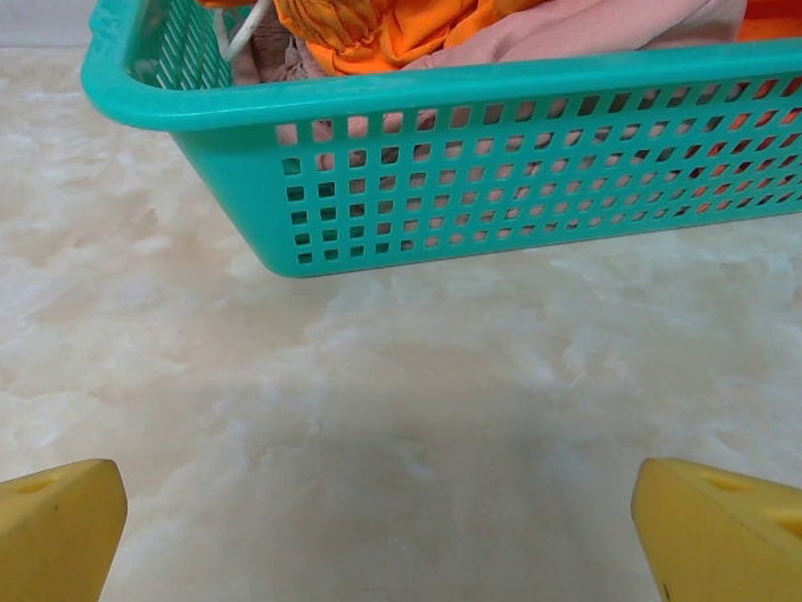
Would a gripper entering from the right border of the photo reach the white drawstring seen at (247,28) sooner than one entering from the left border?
No.

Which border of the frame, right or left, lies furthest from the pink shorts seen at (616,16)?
Left.

